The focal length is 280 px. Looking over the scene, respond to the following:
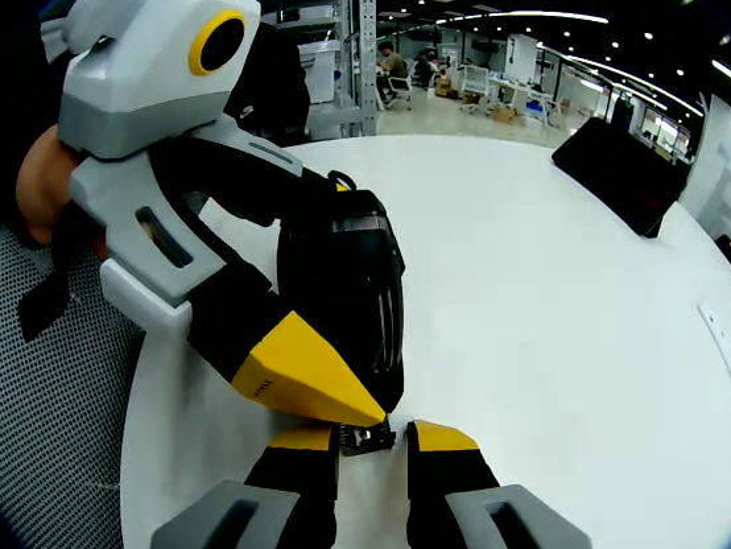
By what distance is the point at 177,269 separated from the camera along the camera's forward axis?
0.066m

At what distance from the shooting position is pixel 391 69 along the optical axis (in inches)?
133.94

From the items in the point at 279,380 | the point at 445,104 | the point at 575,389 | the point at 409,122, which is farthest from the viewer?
the point at 445,104

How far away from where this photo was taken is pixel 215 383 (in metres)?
0.144

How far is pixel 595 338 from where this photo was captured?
0.495ft

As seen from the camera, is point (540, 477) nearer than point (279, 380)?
No

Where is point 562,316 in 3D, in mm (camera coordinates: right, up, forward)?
(145, -30, 167)

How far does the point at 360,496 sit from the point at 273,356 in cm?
9.0

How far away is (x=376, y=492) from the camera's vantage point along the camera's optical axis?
102 mm

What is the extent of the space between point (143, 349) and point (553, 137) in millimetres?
4354

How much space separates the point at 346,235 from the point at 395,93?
4.242 metres

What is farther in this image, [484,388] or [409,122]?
[409,122]

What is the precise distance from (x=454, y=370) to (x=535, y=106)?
4.877 m

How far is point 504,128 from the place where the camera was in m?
2.916

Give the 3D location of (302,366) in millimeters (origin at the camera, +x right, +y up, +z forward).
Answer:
(-18, -26, 74)

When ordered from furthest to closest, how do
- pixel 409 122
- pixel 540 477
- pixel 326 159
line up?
pixel 409 122 → pixel 326 159 → pixel 540 477

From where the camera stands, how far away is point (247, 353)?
0.218ft

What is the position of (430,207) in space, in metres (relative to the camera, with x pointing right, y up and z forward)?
(0.064, 0.066, 0.265)

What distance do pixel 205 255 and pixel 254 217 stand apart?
0.079 m

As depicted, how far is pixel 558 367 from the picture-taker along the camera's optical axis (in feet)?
0.460

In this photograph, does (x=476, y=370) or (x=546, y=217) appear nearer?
(x=476, y=370)

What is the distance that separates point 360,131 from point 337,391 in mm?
974

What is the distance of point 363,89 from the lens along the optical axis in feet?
2.521
